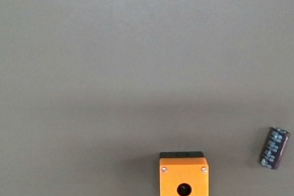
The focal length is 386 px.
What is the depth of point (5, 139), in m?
0.63
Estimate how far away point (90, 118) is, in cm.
62.2
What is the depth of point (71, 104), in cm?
61.9
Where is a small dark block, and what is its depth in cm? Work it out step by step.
Pixel: (275, 147)
Edge pixels: (266, 168), (280, 128)
Size in the image = √((280 − 266)² + (168 − 128)²) = 42 px
True size ≈ 6.6 cm
Depth = focal length × true size ÷ size in the image = 386 × 6.6 ÷ 42 = 60.7 cm
